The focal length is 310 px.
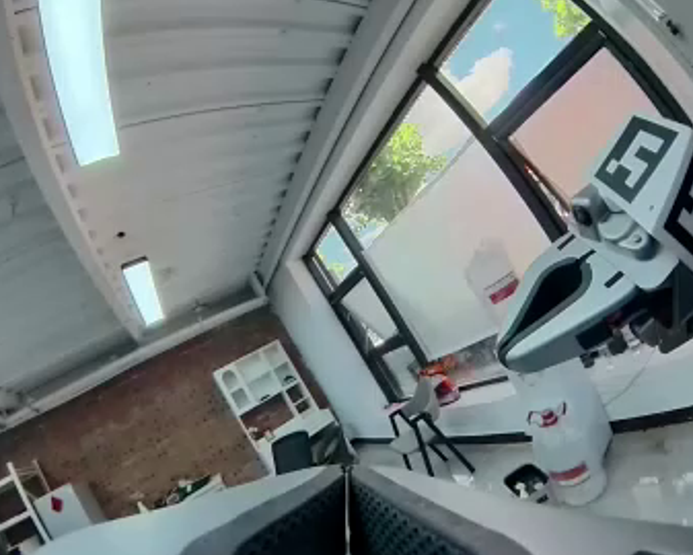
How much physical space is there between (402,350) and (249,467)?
2721 mm

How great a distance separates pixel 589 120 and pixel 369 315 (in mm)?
2956

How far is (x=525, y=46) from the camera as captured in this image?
1.59 metres

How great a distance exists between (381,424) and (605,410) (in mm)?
2897

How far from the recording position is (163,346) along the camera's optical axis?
147.73 inches

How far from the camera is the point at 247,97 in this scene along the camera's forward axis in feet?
6.35

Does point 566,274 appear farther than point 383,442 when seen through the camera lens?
No

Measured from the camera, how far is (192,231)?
2848 millimetres

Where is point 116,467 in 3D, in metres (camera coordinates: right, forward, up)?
(-3.044, 3.047, -2.419)

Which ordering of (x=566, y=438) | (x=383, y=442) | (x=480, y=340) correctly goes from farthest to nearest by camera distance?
(x=383, y=442)
(x=480, y=340)
(x=566, y=438)

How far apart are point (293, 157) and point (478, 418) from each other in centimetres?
291.0

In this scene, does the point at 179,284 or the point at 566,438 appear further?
the point at 179,284

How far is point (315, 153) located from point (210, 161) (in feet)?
2.97

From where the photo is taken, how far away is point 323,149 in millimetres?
2609

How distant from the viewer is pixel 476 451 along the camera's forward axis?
239.1 centimetres

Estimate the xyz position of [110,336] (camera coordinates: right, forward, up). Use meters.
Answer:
(-3.090, 3.425, -0.699)

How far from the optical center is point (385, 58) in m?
1.94

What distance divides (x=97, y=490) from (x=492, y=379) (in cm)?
496.5

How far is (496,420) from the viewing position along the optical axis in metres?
2.29

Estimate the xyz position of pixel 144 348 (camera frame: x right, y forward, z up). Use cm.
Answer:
(-264.7, 357.5, -88.1)

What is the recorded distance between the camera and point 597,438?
1287mm

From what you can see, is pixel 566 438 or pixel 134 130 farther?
pixel 134 130

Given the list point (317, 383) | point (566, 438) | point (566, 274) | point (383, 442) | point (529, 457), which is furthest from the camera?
point (317, 383)
